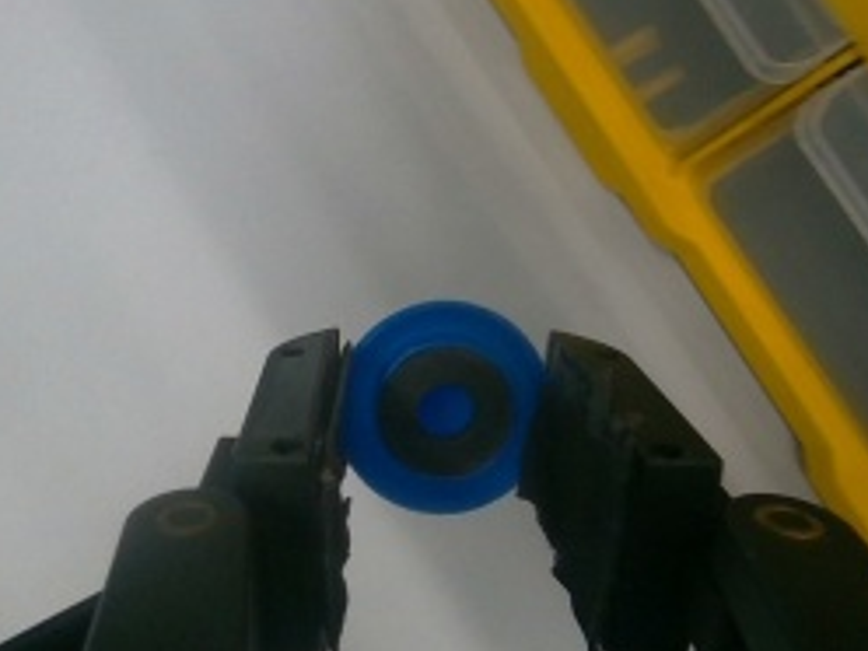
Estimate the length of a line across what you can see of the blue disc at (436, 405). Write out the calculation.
Actual size ≈ 2.1 cm
Edge pixels: (349, 388), (531, 424)
Size in the image = √((531 − 349)² + (424 − 388)²) = 186 px
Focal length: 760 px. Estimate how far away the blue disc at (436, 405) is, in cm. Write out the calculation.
Distance = focal length × actual size ÷ size in the image = 760 × 2.1 ÷ 186 = 8.6 cm
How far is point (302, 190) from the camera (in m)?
0.252
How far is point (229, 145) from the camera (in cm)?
25.1
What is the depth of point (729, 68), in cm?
19.1
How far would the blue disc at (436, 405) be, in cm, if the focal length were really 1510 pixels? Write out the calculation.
Distance = focal length × actual size ÷ size in the image = 1510 × 2.1 ÷ 186 = 17.0 cm
